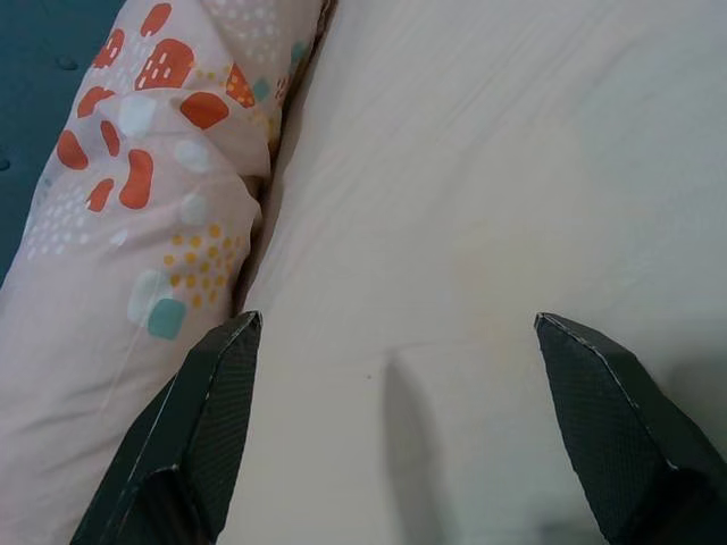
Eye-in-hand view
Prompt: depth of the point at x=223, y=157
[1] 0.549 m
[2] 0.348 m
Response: [2]

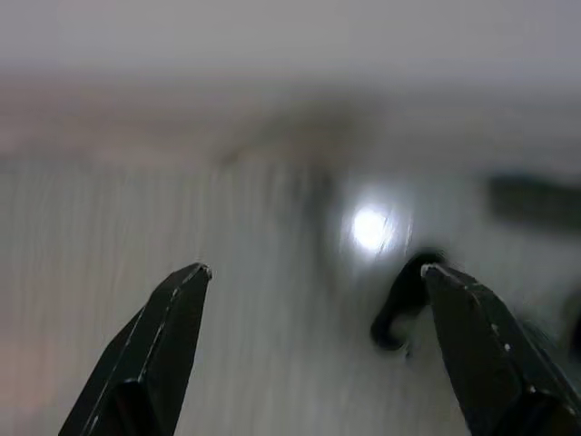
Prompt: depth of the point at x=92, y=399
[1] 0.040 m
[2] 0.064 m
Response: [2]

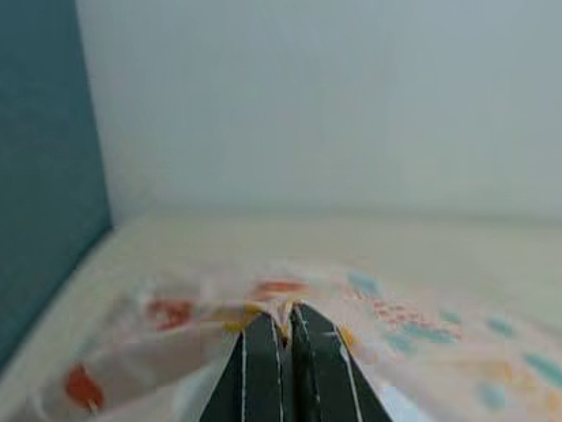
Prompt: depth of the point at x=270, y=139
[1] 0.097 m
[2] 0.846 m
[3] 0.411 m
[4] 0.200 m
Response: [2]

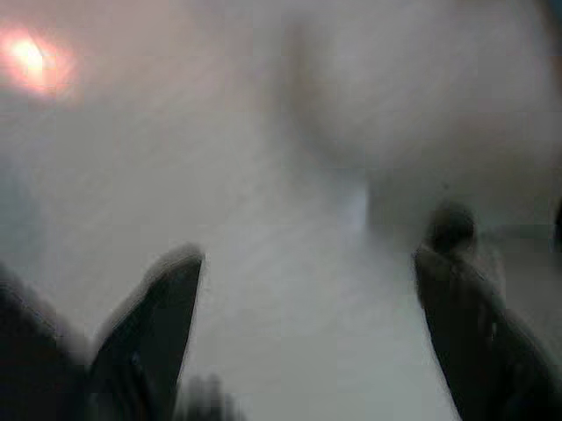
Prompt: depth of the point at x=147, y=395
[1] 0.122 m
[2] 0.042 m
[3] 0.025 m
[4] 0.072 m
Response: [4]

